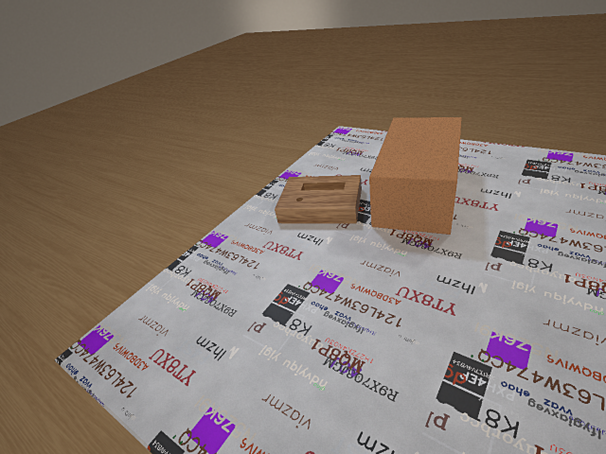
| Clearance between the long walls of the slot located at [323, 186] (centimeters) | 1.8 centimetres |
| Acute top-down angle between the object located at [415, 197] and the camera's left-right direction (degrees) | 70° |
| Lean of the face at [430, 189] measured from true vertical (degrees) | 0° |
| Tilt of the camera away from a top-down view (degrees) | 53° |
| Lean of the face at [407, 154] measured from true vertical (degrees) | 90° |
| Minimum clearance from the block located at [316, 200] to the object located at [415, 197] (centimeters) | 1.8 centimetres |
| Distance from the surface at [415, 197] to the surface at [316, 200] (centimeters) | 11.7 centimetres |
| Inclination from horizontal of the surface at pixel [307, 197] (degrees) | 1° |
